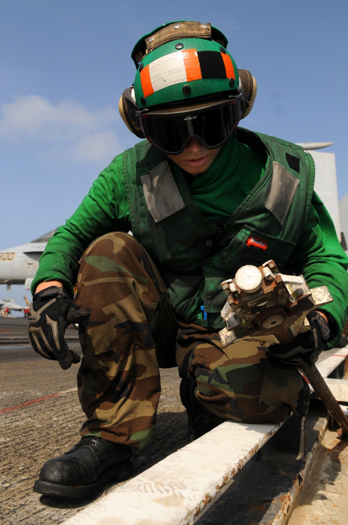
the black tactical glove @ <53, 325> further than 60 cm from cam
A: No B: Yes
B
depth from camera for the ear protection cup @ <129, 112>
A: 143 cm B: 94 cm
A
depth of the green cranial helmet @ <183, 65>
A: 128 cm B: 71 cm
A
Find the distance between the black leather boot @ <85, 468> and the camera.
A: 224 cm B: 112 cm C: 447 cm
B
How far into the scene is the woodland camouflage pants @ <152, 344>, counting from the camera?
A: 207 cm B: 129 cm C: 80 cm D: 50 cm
B
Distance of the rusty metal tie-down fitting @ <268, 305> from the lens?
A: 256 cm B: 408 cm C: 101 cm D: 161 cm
C
